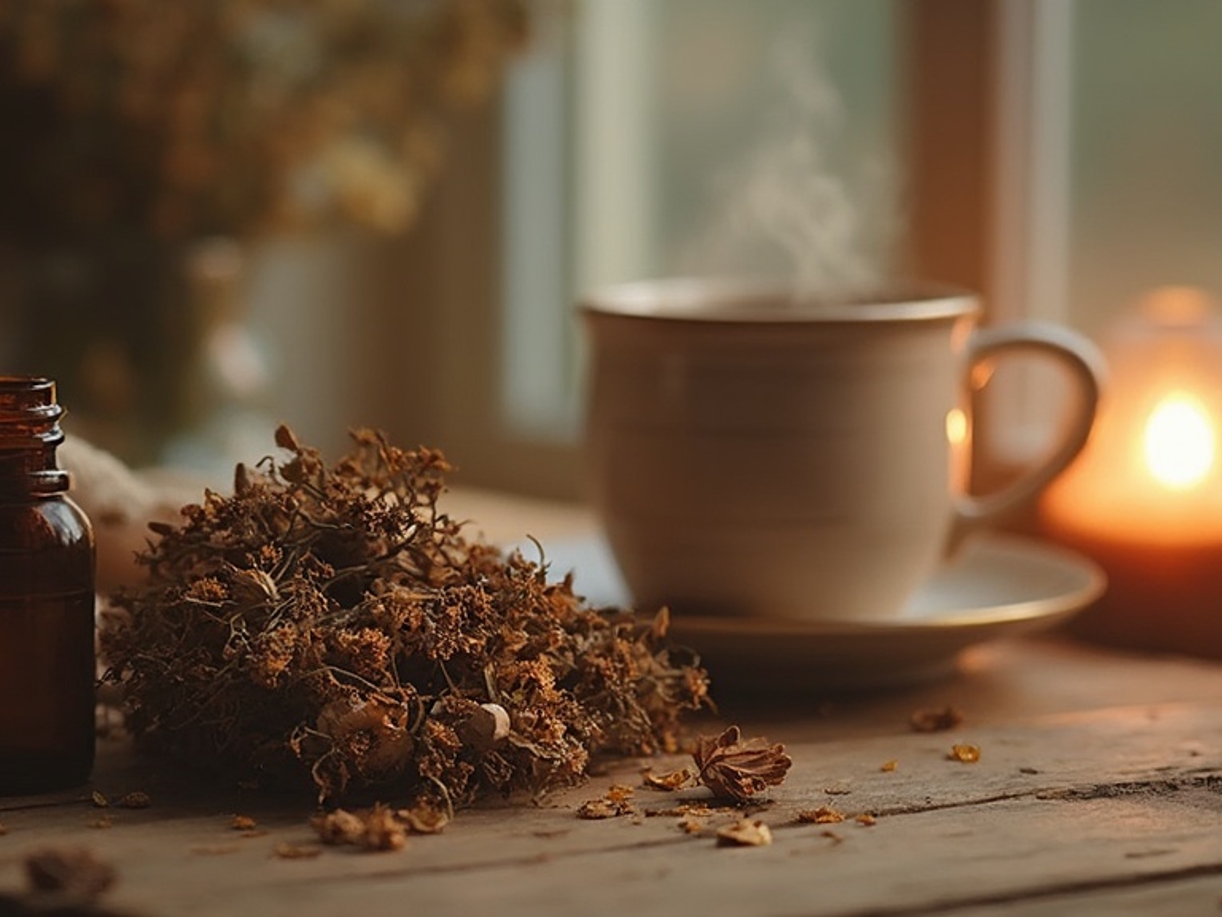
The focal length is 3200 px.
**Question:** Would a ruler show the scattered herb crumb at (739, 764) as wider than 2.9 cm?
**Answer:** nope

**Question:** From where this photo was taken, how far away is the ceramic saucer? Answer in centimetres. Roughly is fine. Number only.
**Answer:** 68

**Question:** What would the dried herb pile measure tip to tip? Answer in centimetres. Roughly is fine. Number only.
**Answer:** 11

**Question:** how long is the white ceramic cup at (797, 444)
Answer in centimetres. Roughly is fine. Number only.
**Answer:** 11

